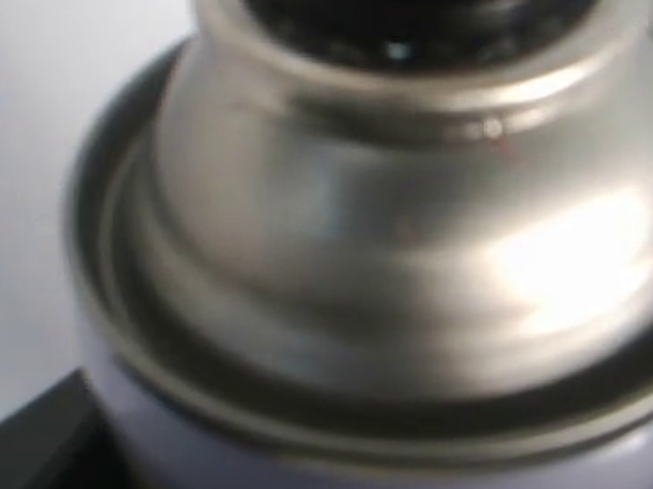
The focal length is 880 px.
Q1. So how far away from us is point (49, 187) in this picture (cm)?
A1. 21.0 cm

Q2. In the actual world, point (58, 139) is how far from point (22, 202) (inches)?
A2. 0.7 in

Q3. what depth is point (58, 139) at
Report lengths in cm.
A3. 21.2 cm

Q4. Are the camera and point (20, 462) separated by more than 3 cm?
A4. yes

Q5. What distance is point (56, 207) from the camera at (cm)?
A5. 21.0 cm

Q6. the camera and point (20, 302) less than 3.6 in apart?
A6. no

